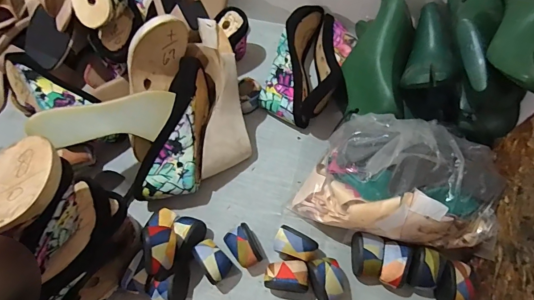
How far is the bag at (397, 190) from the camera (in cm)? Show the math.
Edges: (298, 190), (495, 233)
True span ~ 29.0 cm
Span in pixels = sqrt((495 - 298)**2 + (233 - 190)**2) = 202 px
Focal length ~ 330 px
Depth = focal length * true span / span in pixels = 330 * 29.0 / 202 = 47.4 cm
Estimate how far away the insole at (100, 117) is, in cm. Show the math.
Edges: (25, 125), (171, 113)
True span ~ 21.7 cm
Span in pixels = sqrt((171 - 25)**2 + (125 - 113)**2) = 146 px
Depth = focal length * true span / span in pixels = 330 * 21.7 / 146 = 49.0 cm
